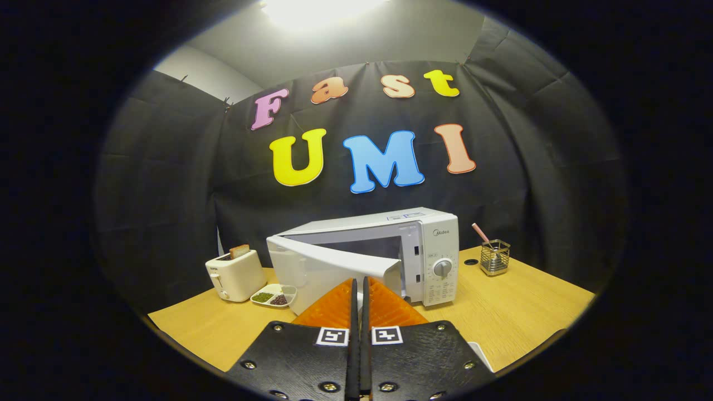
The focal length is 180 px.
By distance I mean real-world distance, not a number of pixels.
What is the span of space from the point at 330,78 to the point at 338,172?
0.705m

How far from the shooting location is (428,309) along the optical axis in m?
0.346

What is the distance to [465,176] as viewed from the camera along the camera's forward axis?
721 millimetres

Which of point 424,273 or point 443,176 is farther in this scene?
point 443,176

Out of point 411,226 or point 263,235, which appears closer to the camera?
point 411,226

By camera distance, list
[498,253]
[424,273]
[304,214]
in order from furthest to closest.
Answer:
1. [304,214]
2. [498,253]
3. [424,273]

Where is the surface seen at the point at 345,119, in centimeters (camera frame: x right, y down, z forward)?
(-8.6, -49.6, 79.7)

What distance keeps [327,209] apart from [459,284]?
62.5cm

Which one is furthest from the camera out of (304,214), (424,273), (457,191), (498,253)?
(304,214)

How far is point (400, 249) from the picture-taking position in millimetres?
373

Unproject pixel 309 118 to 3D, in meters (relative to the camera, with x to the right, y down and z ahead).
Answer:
(-0.274, -0.530, 0.820)

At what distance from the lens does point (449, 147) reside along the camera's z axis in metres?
0.731

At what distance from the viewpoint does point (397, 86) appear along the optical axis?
766 mm

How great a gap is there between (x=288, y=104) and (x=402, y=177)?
809 millimetres

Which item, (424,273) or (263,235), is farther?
(263,235)

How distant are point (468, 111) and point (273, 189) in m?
1.102

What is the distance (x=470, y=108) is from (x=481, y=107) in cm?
7.2

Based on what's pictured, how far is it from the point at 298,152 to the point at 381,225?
0.684 m

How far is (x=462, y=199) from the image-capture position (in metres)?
0.720

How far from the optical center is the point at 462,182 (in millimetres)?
723

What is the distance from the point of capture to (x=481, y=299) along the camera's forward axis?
12.36 inches

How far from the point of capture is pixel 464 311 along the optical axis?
0.292 metres

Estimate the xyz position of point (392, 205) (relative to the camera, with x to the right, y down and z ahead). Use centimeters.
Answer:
(13.1, -0.9, 77.5)
